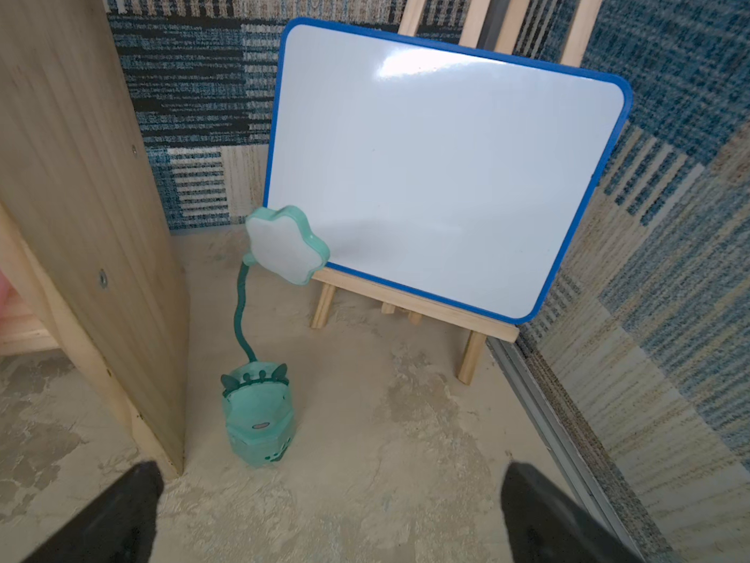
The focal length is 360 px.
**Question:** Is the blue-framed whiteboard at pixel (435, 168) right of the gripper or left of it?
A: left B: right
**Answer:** B

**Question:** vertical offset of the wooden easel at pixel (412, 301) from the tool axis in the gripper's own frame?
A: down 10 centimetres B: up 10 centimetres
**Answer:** A

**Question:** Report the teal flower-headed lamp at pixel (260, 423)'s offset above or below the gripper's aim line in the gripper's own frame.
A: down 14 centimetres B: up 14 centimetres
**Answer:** A

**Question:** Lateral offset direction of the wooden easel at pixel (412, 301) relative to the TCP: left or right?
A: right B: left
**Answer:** A

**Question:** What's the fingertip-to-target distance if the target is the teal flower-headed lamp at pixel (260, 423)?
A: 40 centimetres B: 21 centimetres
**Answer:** B

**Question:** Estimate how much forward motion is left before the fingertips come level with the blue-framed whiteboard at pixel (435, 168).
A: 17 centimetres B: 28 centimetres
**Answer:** B

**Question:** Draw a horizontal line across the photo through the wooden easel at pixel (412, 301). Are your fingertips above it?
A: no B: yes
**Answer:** A

